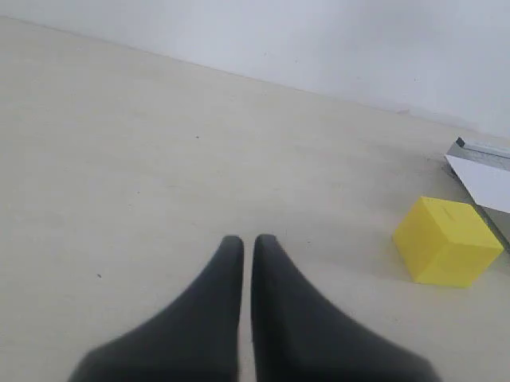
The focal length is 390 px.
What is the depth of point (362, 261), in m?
0.384
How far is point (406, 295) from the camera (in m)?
0.363
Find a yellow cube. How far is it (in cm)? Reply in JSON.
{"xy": [447, 246], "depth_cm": 35.1}
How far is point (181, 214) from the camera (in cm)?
37.2
